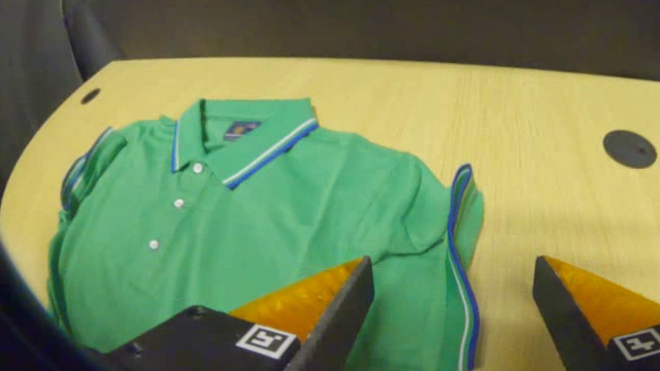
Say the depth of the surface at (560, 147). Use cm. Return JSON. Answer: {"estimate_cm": 21.6}
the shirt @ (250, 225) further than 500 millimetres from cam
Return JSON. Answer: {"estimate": false}
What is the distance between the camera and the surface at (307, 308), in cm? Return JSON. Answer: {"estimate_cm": 11.6}
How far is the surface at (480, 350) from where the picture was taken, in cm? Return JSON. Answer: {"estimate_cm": 14.5}
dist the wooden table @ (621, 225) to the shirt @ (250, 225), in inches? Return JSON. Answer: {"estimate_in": 10.2}
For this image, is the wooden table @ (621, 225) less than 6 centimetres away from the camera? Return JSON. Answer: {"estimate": false}
